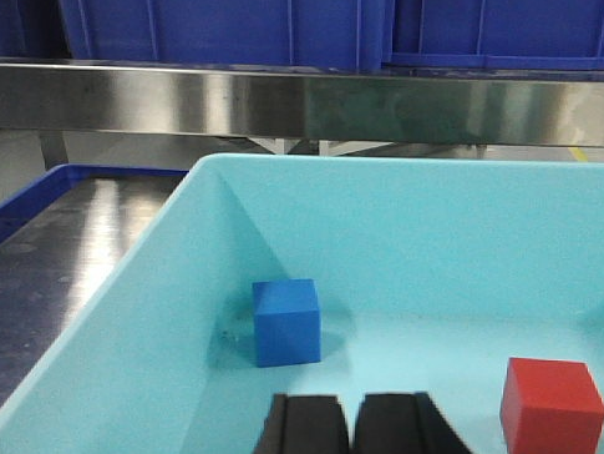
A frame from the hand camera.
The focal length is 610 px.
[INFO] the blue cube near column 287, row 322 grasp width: 3.5 cm
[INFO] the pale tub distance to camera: 23.5 cm
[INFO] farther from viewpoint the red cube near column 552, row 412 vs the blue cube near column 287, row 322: the blue cube
